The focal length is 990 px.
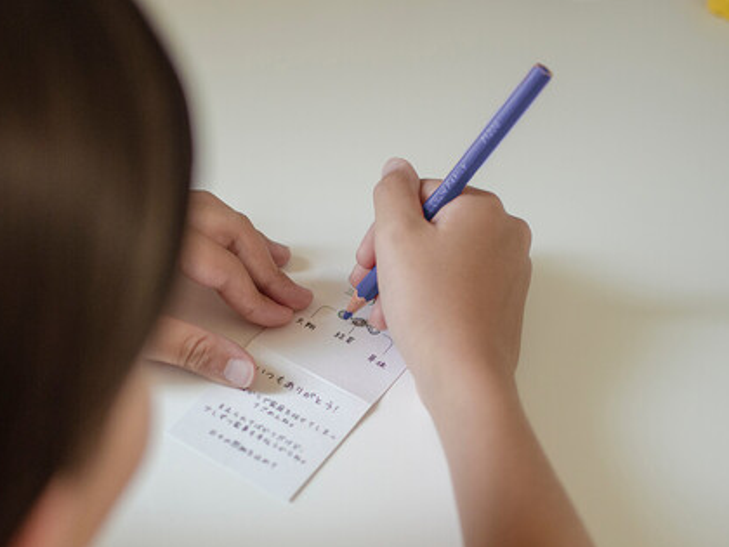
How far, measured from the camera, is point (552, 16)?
2.85ft

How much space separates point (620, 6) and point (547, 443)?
48cm

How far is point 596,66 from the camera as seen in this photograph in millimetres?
821

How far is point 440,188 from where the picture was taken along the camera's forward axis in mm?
622

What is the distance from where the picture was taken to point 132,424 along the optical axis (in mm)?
404

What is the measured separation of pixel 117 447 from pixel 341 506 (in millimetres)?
174

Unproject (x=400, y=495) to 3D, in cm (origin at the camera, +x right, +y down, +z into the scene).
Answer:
(2, 12, 53)

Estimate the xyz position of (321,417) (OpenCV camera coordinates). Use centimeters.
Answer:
(-2, 8, 57)

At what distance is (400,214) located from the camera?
61 cm

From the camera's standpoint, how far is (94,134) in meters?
0.28

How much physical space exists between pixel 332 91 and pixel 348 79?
0.07 feet

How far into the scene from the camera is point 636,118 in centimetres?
78

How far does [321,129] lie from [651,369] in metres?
0.30

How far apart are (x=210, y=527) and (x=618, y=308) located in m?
0.30

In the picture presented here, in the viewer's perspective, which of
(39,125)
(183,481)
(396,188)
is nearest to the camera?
(39,125)

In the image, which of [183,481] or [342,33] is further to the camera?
[342,33]

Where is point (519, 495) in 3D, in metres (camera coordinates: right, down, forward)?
(0.08, 0.11, 0.50)

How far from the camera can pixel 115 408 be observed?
0.33 meters

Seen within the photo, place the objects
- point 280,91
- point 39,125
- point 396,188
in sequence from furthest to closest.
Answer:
point 280,91, point 396,188, point 39,125

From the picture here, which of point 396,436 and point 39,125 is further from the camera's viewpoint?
point 396,436

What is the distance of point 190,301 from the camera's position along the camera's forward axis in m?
0.63

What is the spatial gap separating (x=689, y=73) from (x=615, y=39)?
7cm

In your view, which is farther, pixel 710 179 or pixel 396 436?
pixel 710 179
